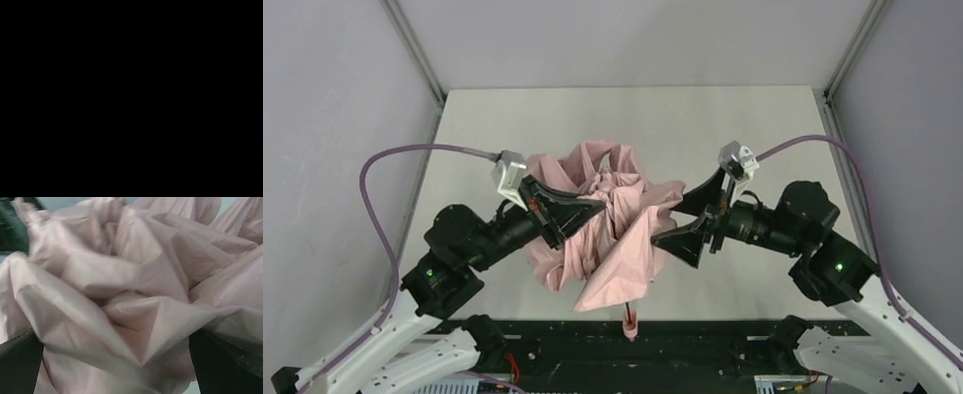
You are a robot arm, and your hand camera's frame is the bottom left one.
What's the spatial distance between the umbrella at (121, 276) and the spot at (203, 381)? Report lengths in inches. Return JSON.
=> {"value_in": 2.6}
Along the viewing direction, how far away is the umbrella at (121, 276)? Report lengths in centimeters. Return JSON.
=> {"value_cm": 12.1}
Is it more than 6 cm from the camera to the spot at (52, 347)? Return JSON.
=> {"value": true}
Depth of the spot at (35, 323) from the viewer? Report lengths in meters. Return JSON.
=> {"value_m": 0.123}
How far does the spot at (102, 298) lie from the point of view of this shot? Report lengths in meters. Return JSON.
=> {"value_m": 0.130}
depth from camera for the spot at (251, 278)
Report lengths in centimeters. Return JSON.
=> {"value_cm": 13.2}
